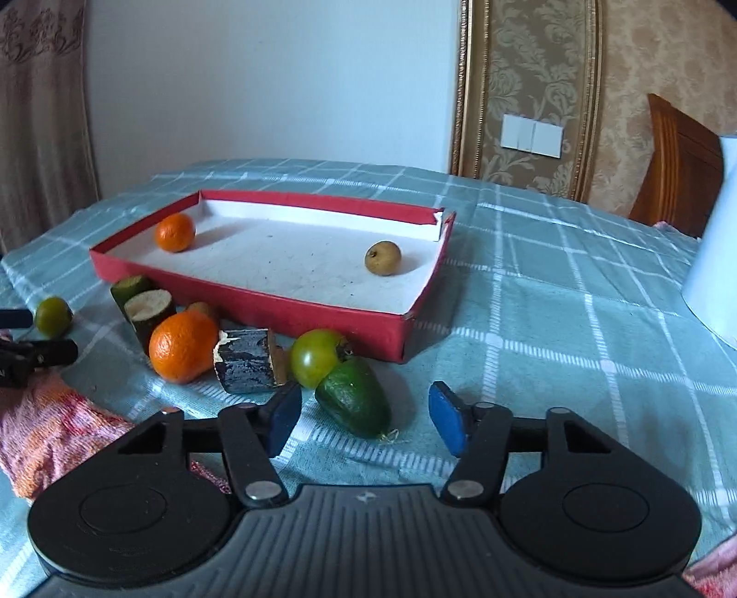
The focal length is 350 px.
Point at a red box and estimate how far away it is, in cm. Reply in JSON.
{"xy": [249, 264], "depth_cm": 29.9}
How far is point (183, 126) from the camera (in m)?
0.862
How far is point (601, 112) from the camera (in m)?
0.697
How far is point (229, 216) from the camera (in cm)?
39.8
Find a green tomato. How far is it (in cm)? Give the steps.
Pixel: (318, 349)
Edge pixels: (293, 375), (339, 332)
Apparent size = sqrt((339 - 293)**2 + (375 - 332)**2) = 63 px
Actual size ~ 3.2 cm
Distance = focal length * actual size / apparent size = 350 * 3.2 / 63 = 17.8 cm
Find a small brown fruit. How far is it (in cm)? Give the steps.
Pixel: (382, 260)
Edge pixels: (378, 275), (387, 240)
Apparent size = sqrt((387 - 378)**2 + (275 - 240)**2) = 36 px
Actual size ~ 2.9 cm
Distance = focal length * actual size / apparent size = 350 * 2.9 / 36 = 28.2 cm
